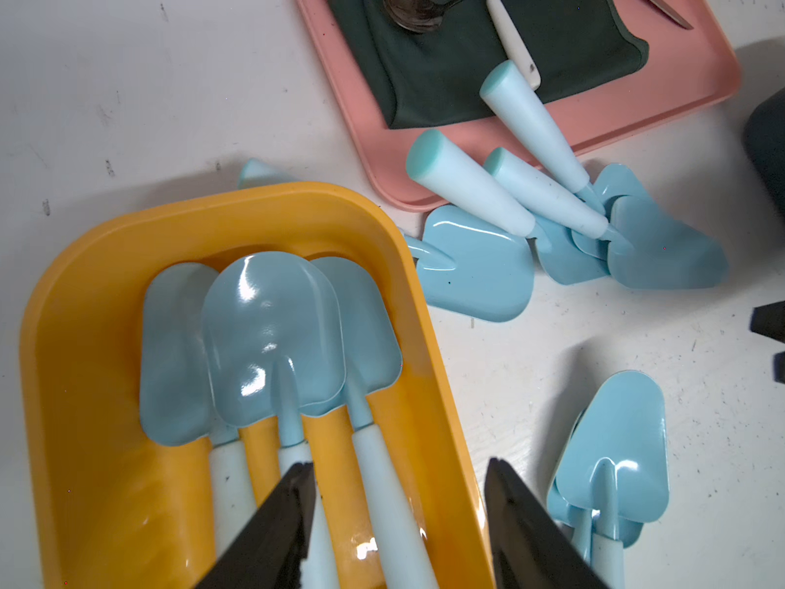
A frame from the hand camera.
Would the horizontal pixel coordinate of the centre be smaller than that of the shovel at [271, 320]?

no

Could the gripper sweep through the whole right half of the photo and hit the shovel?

no

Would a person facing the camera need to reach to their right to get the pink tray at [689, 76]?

no

